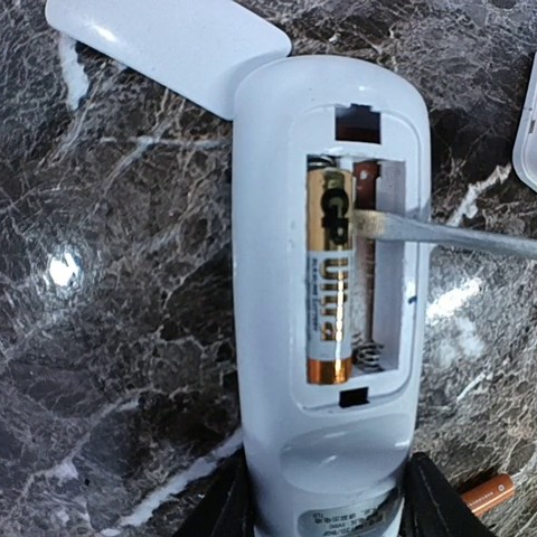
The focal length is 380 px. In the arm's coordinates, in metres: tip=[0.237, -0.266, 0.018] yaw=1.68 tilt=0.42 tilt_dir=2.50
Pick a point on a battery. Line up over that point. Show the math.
Battery: pixel (331, 189)
Where the gripper would land: (329, 473)
Error right in the image ~ -0.002 m
Error up in the image ~ 0.071 m
Image right, in the arm's axes = (cos(yaw), sin(yaw)) = (cos(1.68), sin(1.68)) = (-0.109, 0.994)
Image up, in the arm's axes = (-sin(yaw), cos(yaw)) = (-0.994, -0.109)
Move = error right * image right + error up * image up = -0.002 * (-0.109, 0.994) + 0.071 * (-0.994, -0.109) = (-0.070, -0.010) m
New position = tip + move = (0.237, -0.266) + (-0.070, -0.010) = (0.167, -0.276) m
Length of the move = sqrt((-0.070)**2 + (-0.010)**2) = 0.071 m
Lined up already (within 0.02 m)? 0.071 >= 0.02, so no
